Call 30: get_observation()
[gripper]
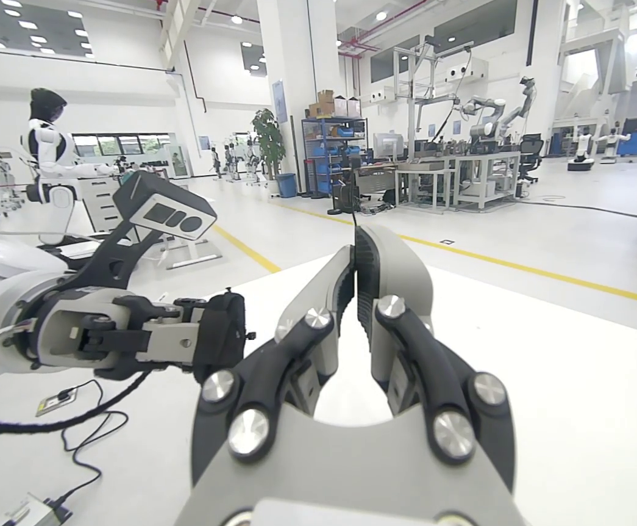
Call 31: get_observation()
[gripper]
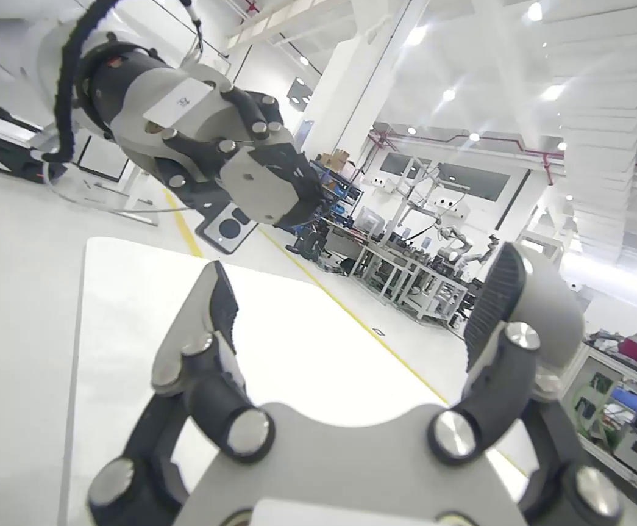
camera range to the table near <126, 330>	0.4 metres
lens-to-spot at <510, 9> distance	3.2 metres
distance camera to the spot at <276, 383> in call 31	0.4 metres
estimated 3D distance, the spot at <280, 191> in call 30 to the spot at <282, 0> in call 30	3.1 metres
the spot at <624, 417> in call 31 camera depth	2.2 metres
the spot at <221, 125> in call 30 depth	7.3 metres
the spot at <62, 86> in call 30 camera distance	6.5 metres
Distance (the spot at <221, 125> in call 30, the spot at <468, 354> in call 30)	8.3 metres
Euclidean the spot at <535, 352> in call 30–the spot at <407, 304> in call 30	0.5 metres
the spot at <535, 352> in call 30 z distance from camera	0.4 metres
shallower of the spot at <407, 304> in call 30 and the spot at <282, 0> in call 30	the spot at <407, 304> in call 30
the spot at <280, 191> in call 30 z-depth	5.8 metres
